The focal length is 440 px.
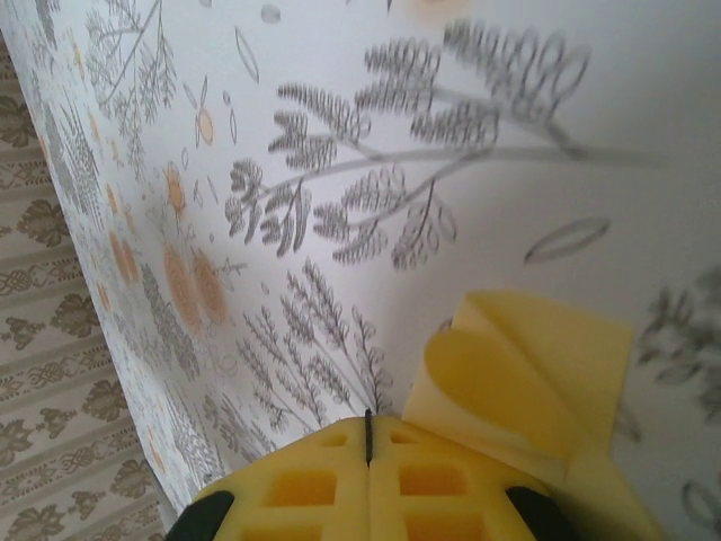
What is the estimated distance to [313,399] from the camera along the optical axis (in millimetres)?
119

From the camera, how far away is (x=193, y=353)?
21.6 centimetres

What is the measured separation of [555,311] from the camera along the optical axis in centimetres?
5.5

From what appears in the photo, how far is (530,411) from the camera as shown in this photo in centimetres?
6.3

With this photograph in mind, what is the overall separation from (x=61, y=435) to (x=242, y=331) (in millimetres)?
688

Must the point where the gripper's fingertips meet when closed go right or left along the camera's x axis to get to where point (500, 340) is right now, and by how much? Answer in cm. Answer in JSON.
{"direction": "right", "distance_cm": 1.8}

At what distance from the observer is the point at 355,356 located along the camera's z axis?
0.313ft

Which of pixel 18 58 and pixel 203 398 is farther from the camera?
pixel 18 58

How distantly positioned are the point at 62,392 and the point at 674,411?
0.79 meters

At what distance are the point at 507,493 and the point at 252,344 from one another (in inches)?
3.98

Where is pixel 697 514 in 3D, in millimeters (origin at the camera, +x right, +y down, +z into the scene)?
(37, 27, 48)

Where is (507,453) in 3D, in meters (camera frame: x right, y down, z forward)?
(0.022, 0.029, 0.068)

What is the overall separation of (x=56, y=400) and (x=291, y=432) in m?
0.68

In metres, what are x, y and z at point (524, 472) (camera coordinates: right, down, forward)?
(0.024, 0.031, 0.066)

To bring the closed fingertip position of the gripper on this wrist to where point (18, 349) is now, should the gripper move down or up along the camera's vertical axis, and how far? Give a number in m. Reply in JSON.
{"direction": "down", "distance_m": 0.077}

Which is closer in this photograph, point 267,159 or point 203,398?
point 267,159

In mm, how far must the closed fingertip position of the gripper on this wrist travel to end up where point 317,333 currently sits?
27

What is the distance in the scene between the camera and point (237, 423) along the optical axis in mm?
188

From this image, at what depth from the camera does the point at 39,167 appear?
2.042 ft

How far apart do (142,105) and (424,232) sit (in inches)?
5.79

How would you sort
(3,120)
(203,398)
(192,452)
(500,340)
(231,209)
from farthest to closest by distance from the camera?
(3,120)
(192,452)
(203,398)
(231,209)
(500,340)

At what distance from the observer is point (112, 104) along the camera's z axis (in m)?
0.20

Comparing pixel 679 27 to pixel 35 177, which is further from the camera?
pixel 35 177

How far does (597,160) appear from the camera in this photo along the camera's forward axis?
4.6cm

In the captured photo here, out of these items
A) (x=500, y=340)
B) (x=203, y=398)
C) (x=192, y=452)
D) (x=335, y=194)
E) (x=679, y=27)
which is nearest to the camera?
(x=679, y=27)

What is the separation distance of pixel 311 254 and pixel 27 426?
0.74 metres

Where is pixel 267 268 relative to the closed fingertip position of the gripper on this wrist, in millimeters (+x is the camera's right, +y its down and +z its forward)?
(-27, -36, 25)
